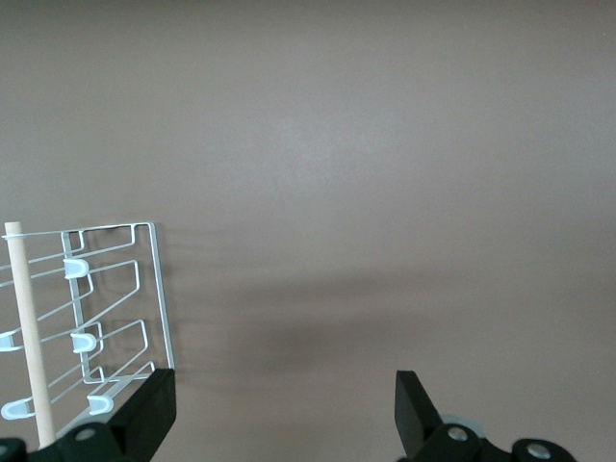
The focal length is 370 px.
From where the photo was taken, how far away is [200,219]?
1.736ft

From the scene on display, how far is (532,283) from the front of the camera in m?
0.526

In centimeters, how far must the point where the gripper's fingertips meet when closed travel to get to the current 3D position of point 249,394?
43.3

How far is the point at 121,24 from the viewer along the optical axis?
0.506 metres

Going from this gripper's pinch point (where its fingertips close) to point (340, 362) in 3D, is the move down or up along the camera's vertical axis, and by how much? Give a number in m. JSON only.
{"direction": "down", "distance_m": 0.124}

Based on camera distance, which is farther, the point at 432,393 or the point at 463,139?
the point at 432,393

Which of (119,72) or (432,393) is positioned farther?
(432,393)

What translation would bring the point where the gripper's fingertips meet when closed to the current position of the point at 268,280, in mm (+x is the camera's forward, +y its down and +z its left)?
(371, 3, 51)

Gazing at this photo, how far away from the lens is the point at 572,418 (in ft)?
1.783

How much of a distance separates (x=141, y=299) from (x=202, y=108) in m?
0.289

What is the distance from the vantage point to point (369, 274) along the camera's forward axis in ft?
1.742

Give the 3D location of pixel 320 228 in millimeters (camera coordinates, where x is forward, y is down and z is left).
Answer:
(526, -9, -14)

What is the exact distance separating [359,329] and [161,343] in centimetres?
29.2

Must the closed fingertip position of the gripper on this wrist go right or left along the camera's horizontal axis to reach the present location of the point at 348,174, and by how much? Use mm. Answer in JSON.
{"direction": "right", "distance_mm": 63}

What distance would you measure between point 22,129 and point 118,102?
14.4cm

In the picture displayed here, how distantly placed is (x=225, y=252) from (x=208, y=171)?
0.382ft

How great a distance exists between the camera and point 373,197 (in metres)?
0.520

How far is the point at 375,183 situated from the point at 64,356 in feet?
1.717

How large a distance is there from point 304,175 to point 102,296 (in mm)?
344

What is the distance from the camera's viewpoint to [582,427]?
0.545m

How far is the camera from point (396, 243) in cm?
52.6

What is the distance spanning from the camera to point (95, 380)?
0.548m

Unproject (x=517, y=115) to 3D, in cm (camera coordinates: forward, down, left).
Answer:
(50.4, -16.4, -28.1)

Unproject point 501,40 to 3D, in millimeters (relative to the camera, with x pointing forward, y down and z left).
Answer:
(495, -260, -256)
